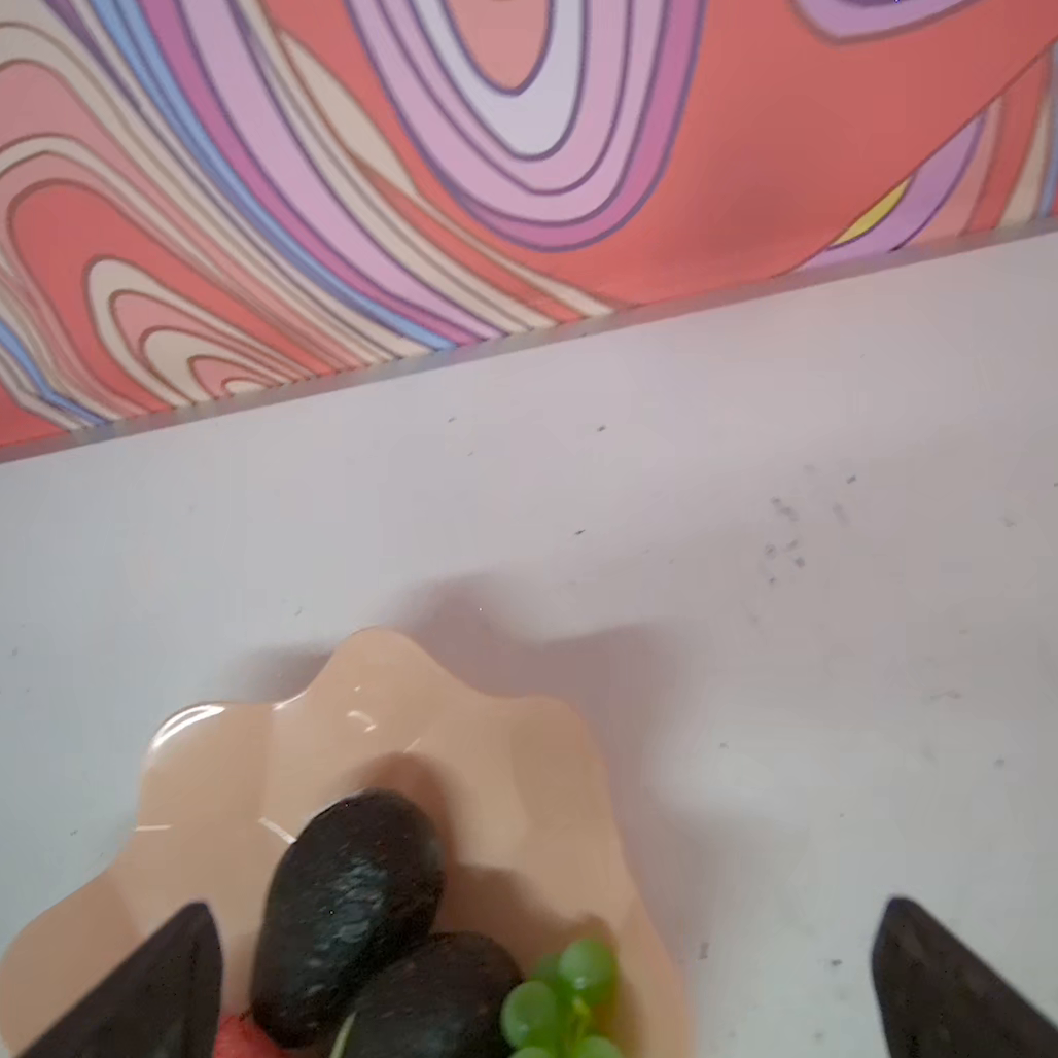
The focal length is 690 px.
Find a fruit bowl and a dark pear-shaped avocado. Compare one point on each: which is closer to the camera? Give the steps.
Fruit bowl: pixel (497, 764), depth ~ 28.7 cm
Dark pear-shaped avocado: pixel (360, 875), depth ~ 25.4 cm
Depths: 25.4 < 28.7
Answer: dark pear-shaped avocado
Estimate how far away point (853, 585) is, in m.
0.33
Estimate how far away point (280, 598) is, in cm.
40.8
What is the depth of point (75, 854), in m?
0.35
